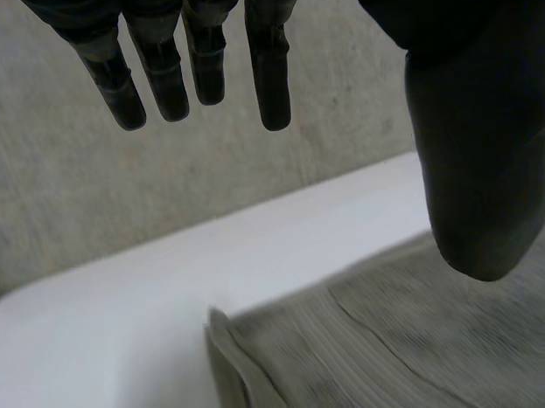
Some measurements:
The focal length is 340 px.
### Which is nearer in depth, point (x=127, y=274) or point (x=364, y=161)?
point (x=127, y=274)

### Which is nearer in depth, point (x=379, y=117) or point (x=17, y=74)?
point (x=17, y=74)

### Which is nearer in depth, point (x=221, y=150) or point (x=292, y=232)?
point (x=292, y=232)

